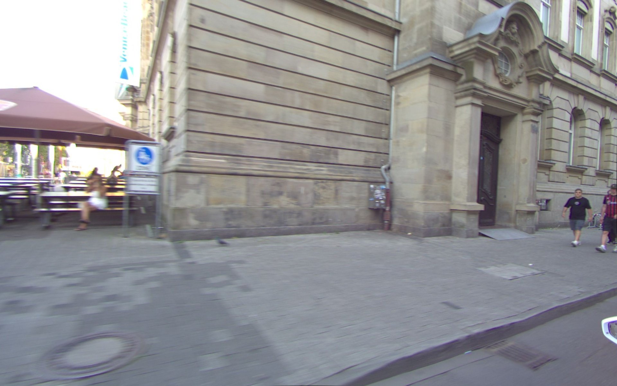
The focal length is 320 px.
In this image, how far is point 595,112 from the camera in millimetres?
16888

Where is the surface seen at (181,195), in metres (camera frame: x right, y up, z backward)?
(-2.89, 0.00, -7.09)

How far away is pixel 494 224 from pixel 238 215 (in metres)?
9.42

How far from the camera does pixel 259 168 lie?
26.6ft

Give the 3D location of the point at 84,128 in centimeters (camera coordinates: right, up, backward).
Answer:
(-499, 141, -696)

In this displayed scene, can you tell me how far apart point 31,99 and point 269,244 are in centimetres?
676

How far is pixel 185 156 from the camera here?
731 cm

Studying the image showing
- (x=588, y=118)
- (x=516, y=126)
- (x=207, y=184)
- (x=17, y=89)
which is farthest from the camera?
(x=588, y=118)

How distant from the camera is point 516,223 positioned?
37.1 feet

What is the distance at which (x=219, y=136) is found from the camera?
7.72 m

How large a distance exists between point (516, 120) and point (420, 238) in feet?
20.2

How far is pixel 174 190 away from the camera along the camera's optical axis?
7043 mm

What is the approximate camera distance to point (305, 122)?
8954mm

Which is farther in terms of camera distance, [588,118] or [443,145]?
[588,118]

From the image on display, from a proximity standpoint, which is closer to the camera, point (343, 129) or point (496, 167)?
point (343, 129)

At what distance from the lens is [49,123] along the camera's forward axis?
22.3 ft

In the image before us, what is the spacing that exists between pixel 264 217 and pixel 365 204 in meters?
3.41

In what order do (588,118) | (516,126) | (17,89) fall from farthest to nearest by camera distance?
(588,118) → (516,126) → (17,89)

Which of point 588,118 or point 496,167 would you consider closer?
point 496,167

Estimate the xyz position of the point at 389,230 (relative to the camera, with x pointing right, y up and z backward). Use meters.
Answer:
(2.47, -1.07, -9.90)

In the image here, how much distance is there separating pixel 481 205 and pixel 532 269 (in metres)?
5.60

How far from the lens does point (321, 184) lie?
8.95 meters

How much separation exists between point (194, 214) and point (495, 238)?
8.49 meters
